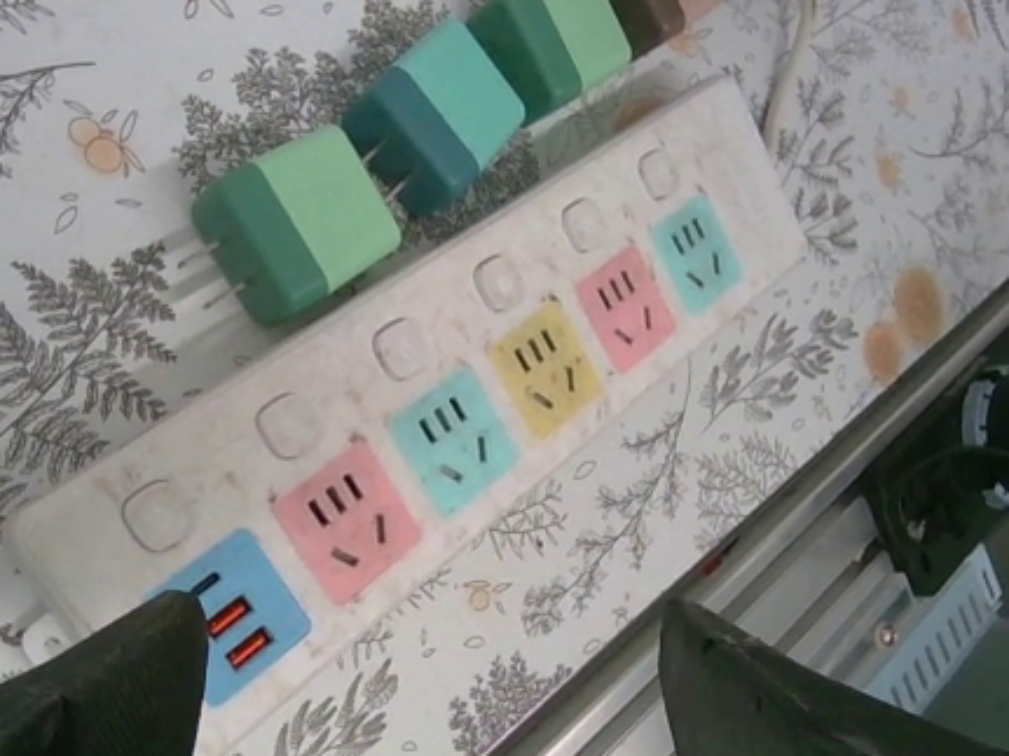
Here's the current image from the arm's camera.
(1) Compared with the socket strip located at column 286, row 502, does the teal socket block located at column 298, row 221 have more room between it and the photo's bottom edge?
Solution: yes
(2) To centre the socket strip located at column 286, row 502 in the frame, would a left or right pan of the camera help?
Solution: left
